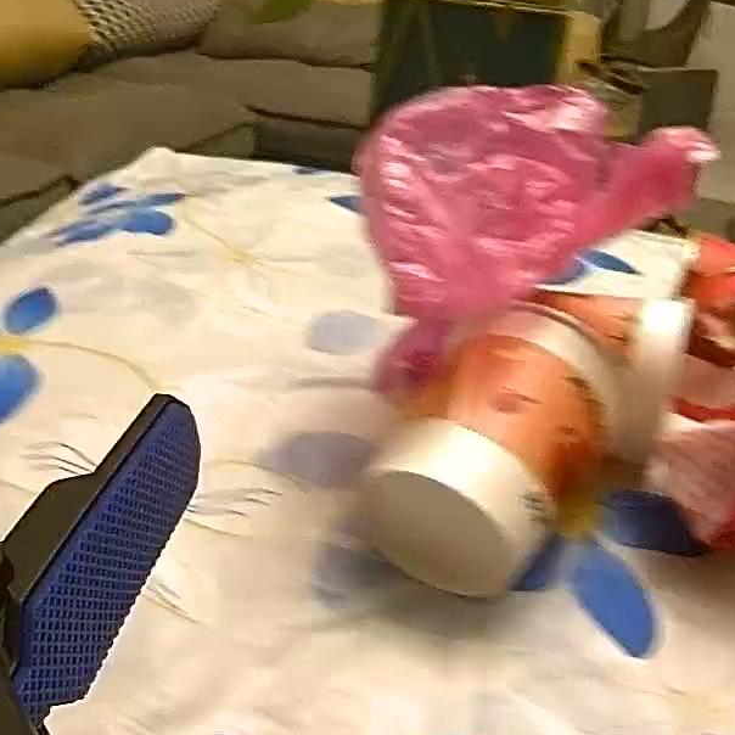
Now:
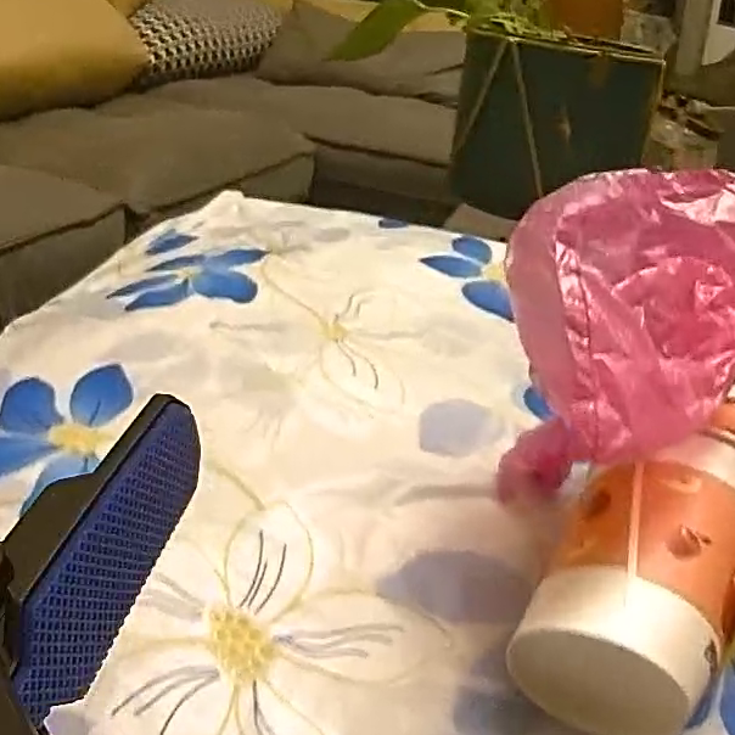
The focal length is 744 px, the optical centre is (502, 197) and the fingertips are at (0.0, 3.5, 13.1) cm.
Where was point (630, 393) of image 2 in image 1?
[448, 261]
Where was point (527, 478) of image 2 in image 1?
[403, 374]
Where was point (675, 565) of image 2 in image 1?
[499, 420]
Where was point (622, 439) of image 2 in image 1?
[439, 298]
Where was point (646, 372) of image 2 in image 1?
[464, 245]
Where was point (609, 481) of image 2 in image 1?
[454, 356]
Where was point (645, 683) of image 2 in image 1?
[472, 528]
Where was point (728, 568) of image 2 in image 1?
[553, 428]
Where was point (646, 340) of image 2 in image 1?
[470, 220]
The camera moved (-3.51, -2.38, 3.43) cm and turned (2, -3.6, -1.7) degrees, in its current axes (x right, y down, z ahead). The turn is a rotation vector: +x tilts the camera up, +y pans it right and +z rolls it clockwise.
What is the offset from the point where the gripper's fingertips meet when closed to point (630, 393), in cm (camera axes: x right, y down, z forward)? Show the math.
Match in image 1: (448, 261)
Lens distortion: small
Without the rotation = (448, 261) rotated by (-2, 3.6, 1.7) degrees = (492, 286)
Parallax in x = 492 - 630 = -138 px
Pixels from centre = 492 - 502 = -10 px
Depth = (focal length · move right - pixels from centre · move ahead) / parallax = (744 · (-3.51) - (-10) · 3.43) / (-138) = (-2611.44 - (-34.3)) / (-138) = -2577.14 / (-138) = 18.7 cm
Right of the camera ≈ 3.3 cm
Down from the camera ≈ 5.1 cm
From the fingertips = (right, down, depth) - fingertips = (3.3, 5.1, 18.7) - (0.0, 3.5, 13.1) = (3.3, 1.6, 5.6) cm
Between the fingers? no
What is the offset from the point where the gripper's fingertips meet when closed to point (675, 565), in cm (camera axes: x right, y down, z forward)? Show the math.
Match in image 1: (499, 420)
Lens distortion: too large to triangulate
Depth by eye ≈ 17.4 cm
Right of the camera ≈ 4.6 cm
Down from the camera ≈ 9.6 cm
From the fingertips = (right, down, depth) - fingertips = (4.6, 9.6, 17.4) - (0.0, 3.5, 13.1) = (4.6, 6.1, 4.3) cm
Between the fingers? no
